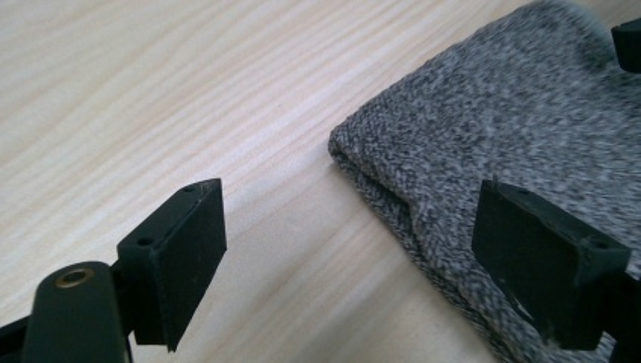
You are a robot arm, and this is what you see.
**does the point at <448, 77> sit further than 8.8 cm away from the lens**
Yes.

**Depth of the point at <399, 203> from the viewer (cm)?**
12.5 cm.

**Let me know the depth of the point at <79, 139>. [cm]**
15.3 cm.

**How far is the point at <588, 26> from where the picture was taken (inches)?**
6.3 in.

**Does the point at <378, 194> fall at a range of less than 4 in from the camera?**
No.

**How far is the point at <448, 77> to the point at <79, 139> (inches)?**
6.8 in.

